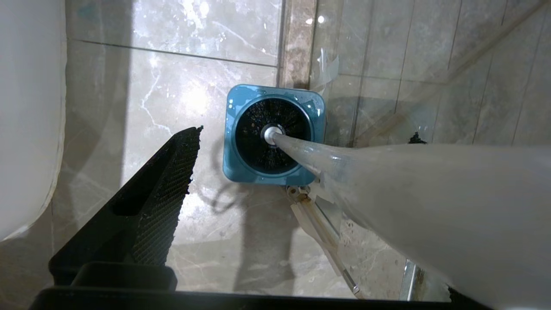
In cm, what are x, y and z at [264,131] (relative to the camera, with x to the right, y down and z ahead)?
(-1.0, -2.2, 27.0)

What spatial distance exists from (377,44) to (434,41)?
0.093 m

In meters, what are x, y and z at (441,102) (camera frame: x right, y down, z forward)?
(0.266, -0.083, 0.434)

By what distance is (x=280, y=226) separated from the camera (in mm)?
485

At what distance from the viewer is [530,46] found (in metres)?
0.439

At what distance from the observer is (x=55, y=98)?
39.5 cm

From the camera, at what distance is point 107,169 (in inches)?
16.88

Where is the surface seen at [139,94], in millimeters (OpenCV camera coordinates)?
(-205, -91, 416)

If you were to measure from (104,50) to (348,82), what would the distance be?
0.364m

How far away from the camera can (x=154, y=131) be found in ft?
1.404

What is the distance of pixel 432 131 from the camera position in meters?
0.437

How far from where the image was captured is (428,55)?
0.419 m

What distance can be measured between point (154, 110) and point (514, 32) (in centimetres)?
58.1

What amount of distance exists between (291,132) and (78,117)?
13.45 inches

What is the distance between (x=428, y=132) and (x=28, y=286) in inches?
27.60

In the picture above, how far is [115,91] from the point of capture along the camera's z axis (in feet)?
1.351

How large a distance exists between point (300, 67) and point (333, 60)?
0.051 metres

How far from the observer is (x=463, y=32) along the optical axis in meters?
0.421
